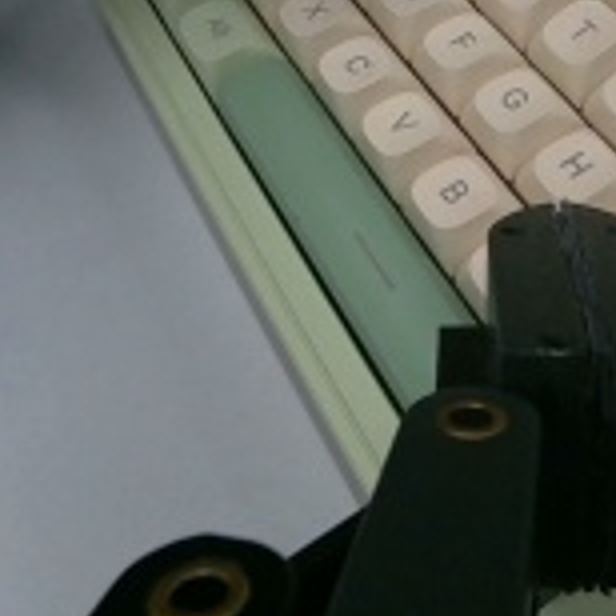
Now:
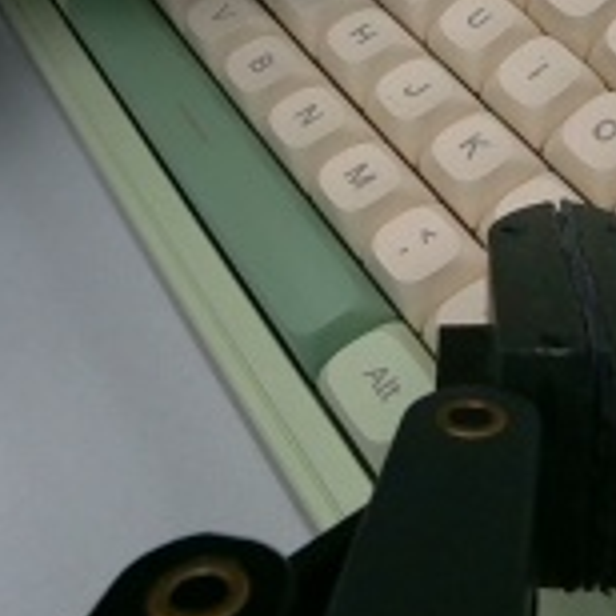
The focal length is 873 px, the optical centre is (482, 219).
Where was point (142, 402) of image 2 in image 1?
hidden
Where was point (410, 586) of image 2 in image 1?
on the gripper
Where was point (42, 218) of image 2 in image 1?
[178, 329]
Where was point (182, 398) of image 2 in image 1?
hidden
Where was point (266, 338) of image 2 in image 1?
hidden
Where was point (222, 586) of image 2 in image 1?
on the gripper
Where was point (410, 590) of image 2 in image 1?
on the gripper
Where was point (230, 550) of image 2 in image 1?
on the gripper
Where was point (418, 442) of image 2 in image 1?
on the gripper
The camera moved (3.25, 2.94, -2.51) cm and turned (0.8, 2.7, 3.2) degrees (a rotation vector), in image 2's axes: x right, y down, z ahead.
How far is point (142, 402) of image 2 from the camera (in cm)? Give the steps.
In image 1: hidden, so can't triangulate
Depth: about 17.2 cm
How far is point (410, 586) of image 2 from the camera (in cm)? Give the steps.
In image 1: it moves with the camera, so can't triangulate
Depth: about 5.2 cm
